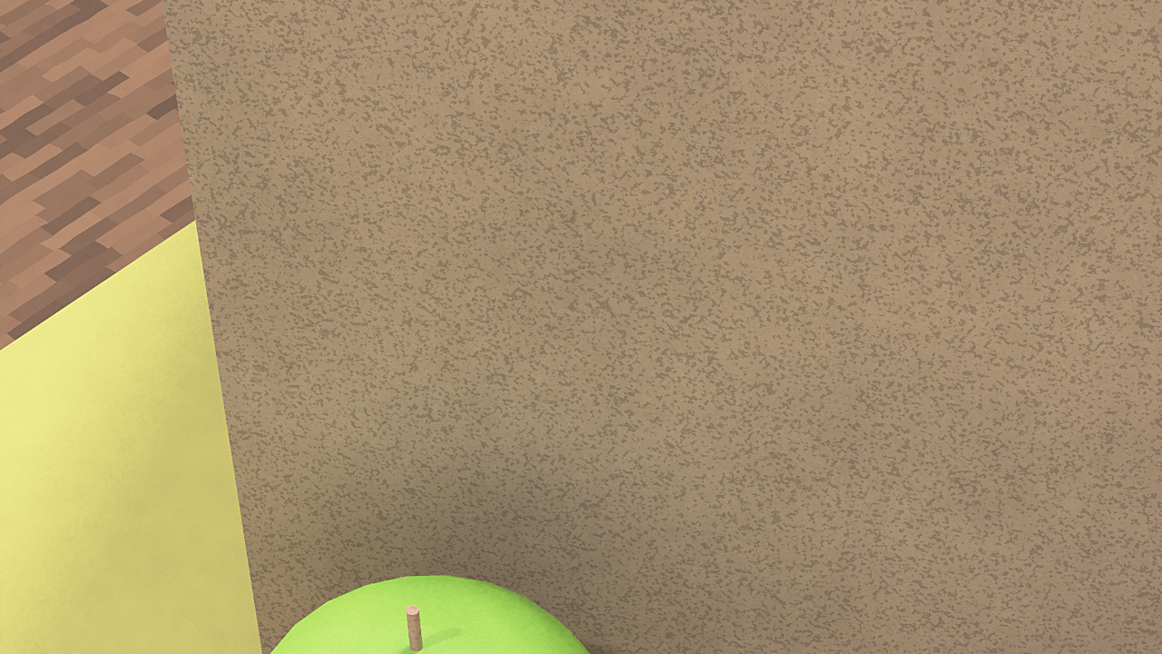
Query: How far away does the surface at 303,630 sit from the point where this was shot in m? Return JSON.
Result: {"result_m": 0.594}
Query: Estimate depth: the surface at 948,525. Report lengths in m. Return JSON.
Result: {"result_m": 0.597}
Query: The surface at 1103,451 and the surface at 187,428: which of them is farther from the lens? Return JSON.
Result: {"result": "surface at 187,428"}
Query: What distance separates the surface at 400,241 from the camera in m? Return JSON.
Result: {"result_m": 0.582}
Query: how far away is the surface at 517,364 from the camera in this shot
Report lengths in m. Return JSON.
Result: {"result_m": 0.596}
